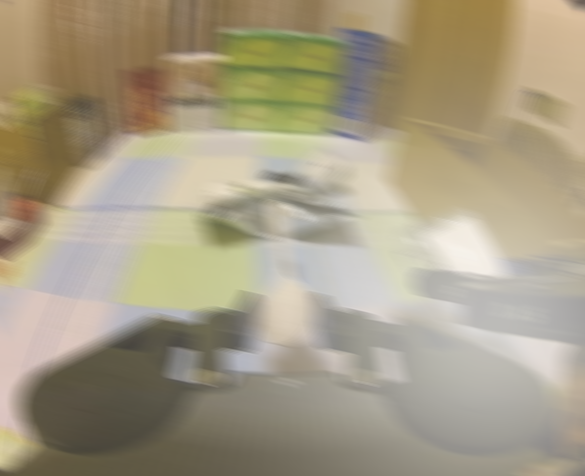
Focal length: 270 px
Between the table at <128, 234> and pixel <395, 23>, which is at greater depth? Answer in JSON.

{"result": "pixel <395, 23>"}

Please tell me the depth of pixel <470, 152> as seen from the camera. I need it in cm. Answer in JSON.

{"result_cm": 44.6}

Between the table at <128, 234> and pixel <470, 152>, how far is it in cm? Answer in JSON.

{"result_cm": 61.5}

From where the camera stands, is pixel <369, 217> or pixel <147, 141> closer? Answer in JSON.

{"result": "pixel <369, 217>"}

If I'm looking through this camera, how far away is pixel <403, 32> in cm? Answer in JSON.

{"result_cm": 58.2}

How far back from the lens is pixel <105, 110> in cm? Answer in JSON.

{"result_cm": 118.8}

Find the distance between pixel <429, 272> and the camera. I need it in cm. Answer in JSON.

{"result_cm": 15.8}

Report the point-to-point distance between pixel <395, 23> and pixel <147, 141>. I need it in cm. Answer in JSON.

{"result_cm": 78.0}

